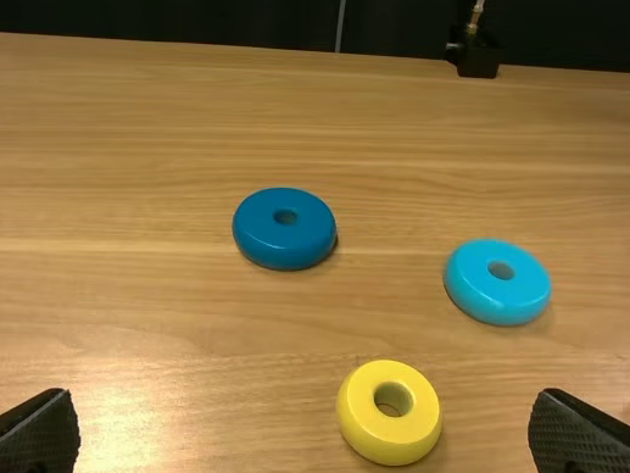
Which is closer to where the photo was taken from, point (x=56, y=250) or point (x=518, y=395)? point (x=518, y=395)
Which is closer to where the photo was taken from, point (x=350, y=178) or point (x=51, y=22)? point (x=350, y=178)
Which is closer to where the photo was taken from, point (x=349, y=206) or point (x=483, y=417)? point (x=483, y=417)
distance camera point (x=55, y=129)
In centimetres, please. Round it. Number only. 39
